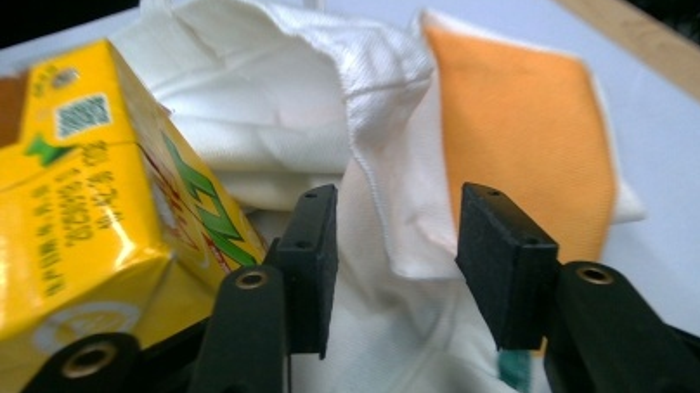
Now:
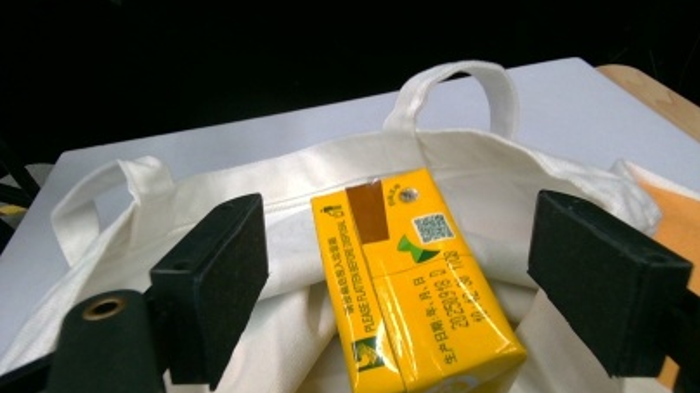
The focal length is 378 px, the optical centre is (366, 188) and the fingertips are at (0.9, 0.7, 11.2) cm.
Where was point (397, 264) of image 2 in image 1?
[18, 175]
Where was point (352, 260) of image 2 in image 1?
out of view
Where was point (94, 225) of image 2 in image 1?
out of view
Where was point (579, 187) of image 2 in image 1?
[310, 42]
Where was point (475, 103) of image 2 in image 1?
out of view
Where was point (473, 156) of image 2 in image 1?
[244, 29]
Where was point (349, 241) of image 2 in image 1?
out of view
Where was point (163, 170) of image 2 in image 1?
out of view
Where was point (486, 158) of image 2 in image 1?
[256, 28]
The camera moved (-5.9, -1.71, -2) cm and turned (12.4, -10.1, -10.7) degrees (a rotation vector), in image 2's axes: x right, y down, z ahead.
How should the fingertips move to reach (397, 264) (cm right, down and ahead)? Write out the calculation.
Same point in image 1: (18, 175)
Lens distortion: small
With the camera's turn undone = (18, 175) rotated by (-12.4, 10.1, 10.7) degrees = (125, 203)
Parallax in x = 125 − 397 = -272 px
Pixels from centre = 125 − 366 = -241 px
Depth = (focal length × move right − pixels from centre × move ahead) ÷ parallax = (378 × (-5.9) − (-241) × (-2)) ÷ (-272) = (-2230.2 − 482) ÷ (-272) = -2712.2 ÷ (-272) = 10.0 cm
Right of the camera = (x − centre x) × depth ÷ focal length = (397 − 366) × 10.0 ÷ 378 = 0.8 cm
Down from the camera = (y − centre y) × depth ÷ focal length = (264 − 188) × 10.0 ÷ 378 = 2.0 cm
Offset = (right, down, depth) − fingertips = (0.8, 2.0, 10.0) − (0.9, 0.7, 11.2) = (-0.1, 1.3, -1.2) cm
Between the fingers? yes
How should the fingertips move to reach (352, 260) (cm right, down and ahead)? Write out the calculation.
Same point in image 1: out of view, so can't triangulate
Estimated depth ≈ 10.0 cm
Right of the camera = (x − centre x) × depth ÷ focal length = (352 − 366) × 10.0 ÷ 378 = -0.4 cm
Down from the camera = (y − centre y) × depth ÷ focal length = (260 − 188) × 10.0 ÷ 378 = 1.9 cm
Offset = (right, down, depth) − fingertips = (-0.4, 1.9, 10.0) − (0.9, 0.7, 11.2) = (-1.3, 1.2, -1.2) cm
Between the fingers? yes
